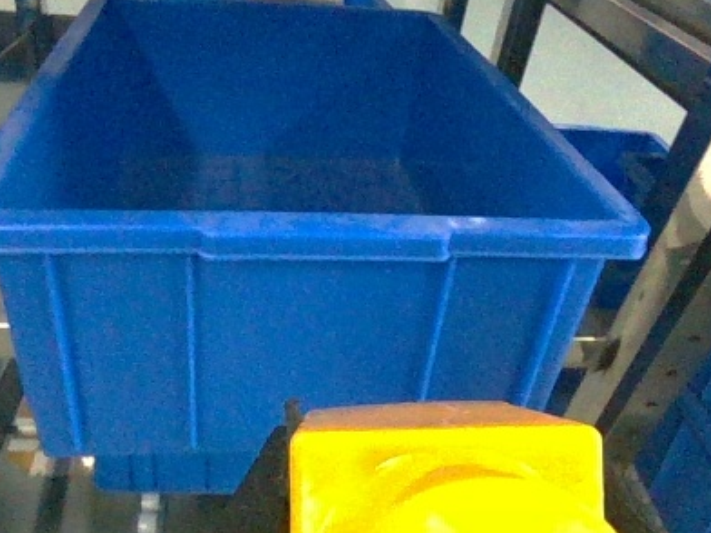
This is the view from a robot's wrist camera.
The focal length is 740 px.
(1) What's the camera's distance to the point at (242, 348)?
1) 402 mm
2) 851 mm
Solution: 1
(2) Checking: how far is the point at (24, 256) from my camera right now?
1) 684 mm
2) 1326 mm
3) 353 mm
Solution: 3
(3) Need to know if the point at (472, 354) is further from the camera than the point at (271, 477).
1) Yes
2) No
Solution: 1
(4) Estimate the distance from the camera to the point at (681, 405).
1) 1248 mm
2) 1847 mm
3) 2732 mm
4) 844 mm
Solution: 4
